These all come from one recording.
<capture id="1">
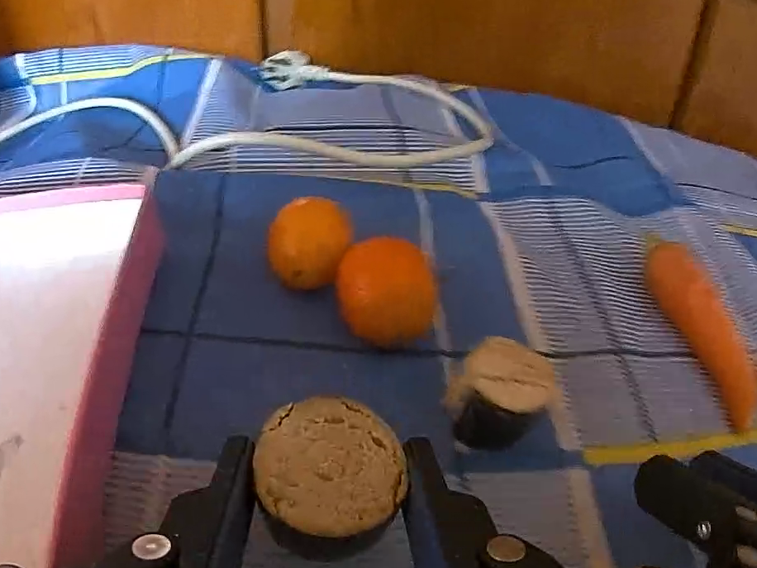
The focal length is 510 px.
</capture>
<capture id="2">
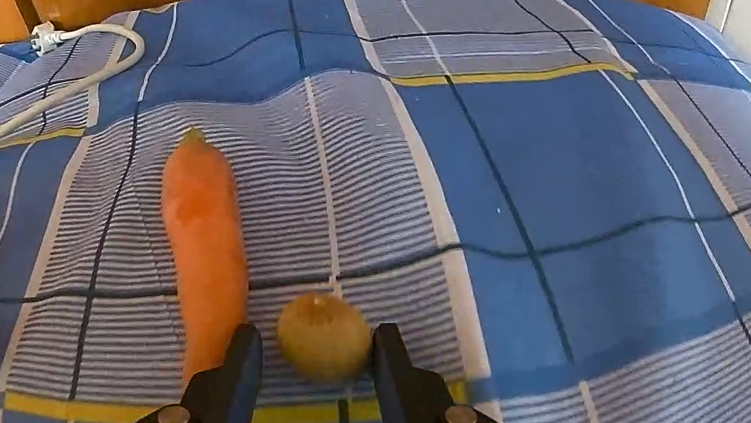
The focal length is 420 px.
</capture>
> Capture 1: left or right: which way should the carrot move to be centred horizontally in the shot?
left
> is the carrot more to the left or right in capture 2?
left
